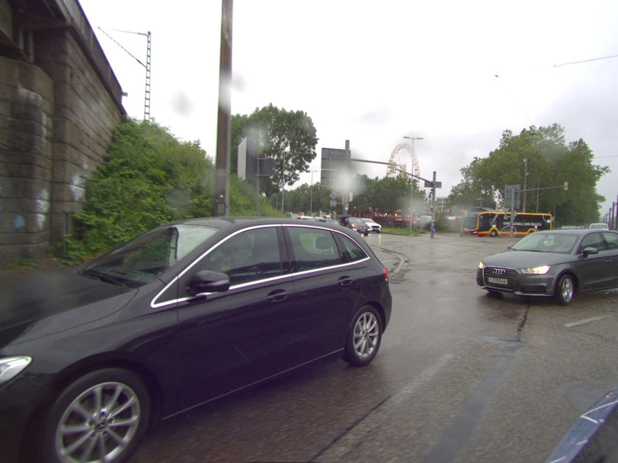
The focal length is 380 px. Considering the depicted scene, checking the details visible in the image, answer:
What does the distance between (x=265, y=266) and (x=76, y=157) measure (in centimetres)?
980

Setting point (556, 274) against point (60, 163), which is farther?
point (60, 163)

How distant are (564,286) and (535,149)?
206ft

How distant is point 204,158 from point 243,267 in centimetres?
1469

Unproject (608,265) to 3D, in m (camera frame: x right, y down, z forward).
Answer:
(5.97, 0.65, 8.06)

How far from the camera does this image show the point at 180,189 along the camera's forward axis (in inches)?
575

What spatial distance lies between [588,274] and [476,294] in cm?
200

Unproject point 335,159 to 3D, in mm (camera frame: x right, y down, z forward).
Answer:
(1699, -4548, 25308)

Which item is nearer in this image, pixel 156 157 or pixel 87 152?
pixel 87 152

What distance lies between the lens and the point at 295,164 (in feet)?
149

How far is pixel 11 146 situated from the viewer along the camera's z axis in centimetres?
833

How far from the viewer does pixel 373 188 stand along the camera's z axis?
64.6 m

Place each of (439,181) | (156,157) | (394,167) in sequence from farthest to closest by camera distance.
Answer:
(439,181) > (394,167) > (156,157)

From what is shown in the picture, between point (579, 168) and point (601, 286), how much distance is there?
5991cm

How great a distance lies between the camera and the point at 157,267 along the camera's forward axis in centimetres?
399

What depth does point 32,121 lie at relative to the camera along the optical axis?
8.63 meters

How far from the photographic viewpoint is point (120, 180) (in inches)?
554

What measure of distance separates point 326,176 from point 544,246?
17.5 m

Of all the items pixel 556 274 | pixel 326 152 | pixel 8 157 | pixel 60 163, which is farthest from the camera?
pixel 326 152

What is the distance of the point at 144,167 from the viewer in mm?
14780

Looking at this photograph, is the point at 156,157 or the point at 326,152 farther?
the point at 326,152

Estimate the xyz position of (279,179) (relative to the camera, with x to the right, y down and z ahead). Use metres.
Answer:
(-3.43, -5.66, 43.16)

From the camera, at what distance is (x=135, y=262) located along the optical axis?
3.74 metres
